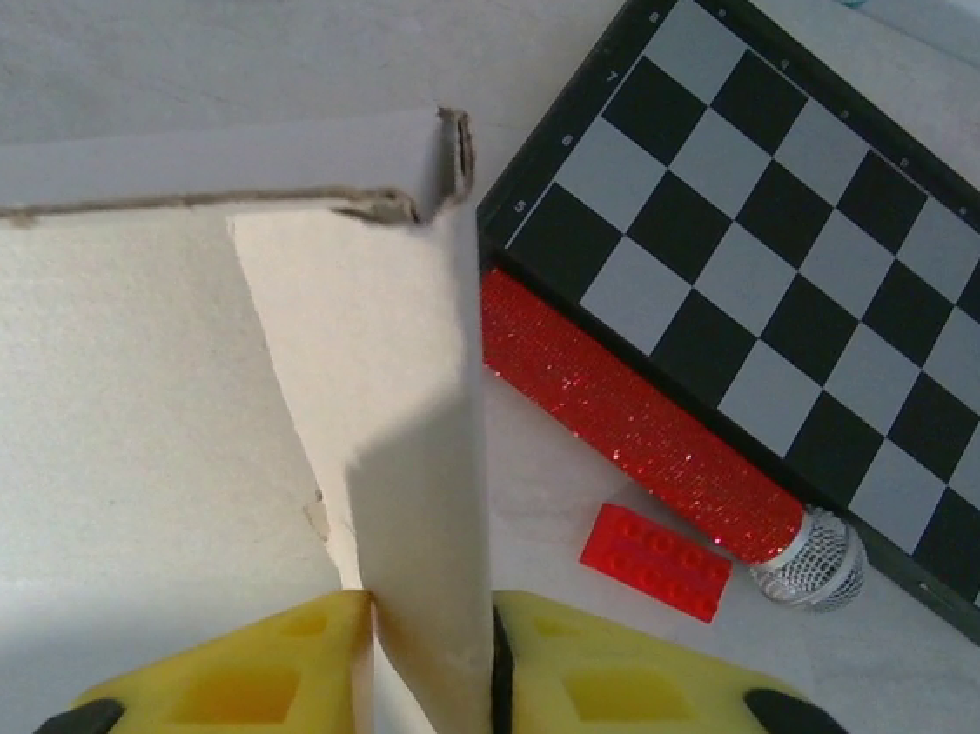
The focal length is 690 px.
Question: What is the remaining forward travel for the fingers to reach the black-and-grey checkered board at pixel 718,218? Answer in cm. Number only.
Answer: 24.8

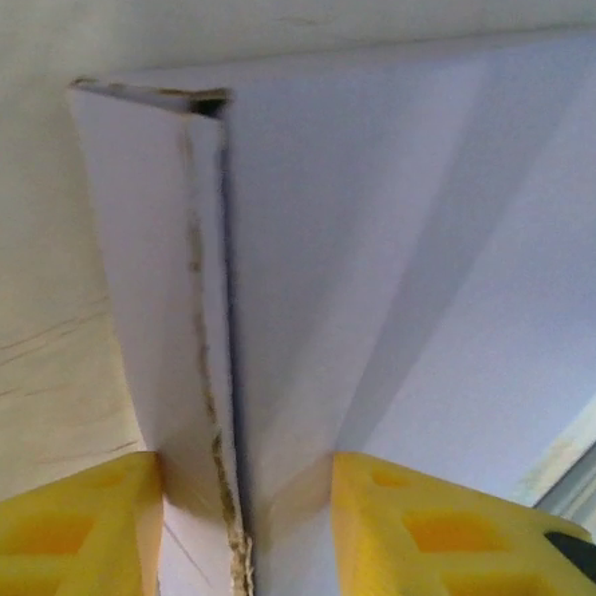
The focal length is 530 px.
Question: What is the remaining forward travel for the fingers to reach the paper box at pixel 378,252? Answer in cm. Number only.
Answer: 0.9

